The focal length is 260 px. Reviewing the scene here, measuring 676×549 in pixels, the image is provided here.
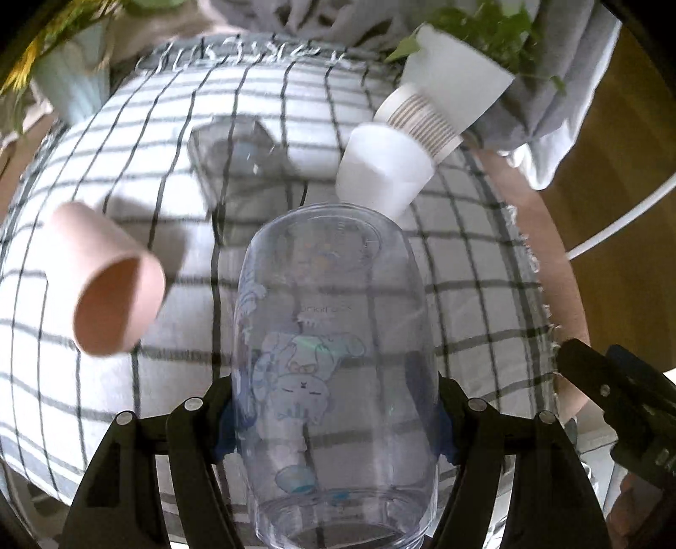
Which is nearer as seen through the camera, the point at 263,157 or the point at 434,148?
the point at 263,157

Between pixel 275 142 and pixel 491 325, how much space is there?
0.243 meters

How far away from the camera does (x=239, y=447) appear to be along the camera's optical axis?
7.2cm

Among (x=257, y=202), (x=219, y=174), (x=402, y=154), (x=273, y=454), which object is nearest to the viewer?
(x=273, y=454)

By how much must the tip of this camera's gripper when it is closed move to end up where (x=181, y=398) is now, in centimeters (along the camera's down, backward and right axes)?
(3.7, -0.3, -9.8)

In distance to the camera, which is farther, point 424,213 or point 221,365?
point 424,213

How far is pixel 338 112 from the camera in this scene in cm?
27.4

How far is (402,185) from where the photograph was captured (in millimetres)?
162

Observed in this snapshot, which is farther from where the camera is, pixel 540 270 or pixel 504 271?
pixel 540 270

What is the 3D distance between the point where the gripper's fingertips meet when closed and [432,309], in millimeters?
109

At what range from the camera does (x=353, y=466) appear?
6.1 centimetres

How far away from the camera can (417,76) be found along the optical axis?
0.236m

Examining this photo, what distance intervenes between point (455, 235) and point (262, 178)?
19.3 cm

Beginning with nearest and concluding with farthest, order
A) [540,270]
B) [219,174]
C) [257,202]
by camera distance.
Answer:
[219,174] → [257,202] → [540,270]

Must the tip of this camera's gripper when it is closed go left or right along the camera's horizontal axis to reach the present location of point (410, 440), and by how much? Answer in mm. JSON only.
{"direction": "right", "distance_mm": 23}

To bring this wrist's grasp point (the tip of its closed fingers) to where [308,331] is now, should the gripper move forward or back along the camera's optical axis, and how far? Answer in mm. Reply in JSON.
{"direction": "back", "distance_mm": 52}

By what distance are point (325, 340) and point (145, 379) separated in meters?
0.141

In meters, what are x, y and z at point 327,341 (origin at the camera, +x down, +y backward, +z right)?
(0.017, -0.078, -0.002)

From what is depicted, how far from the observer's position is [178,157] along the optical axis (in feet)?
0.640

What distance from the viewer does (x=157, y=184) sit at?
0.590 feet

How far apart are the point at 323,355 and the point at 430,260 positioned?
0.174 meters

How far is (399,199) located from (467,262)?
0.348 ft

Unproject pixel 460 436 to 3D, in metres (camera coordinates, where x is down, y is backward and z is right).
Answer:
(0.048, -0.066, 0.040)

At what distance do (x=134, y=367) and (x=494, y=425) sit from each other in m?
0.197

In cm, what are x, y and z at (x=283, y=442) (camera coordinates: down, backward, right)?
(4.5, -6.4, -1.5)

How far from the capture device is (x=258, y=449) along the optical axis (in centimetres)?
6.6

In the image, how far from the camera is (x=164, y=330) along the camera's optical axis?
0.145 meters
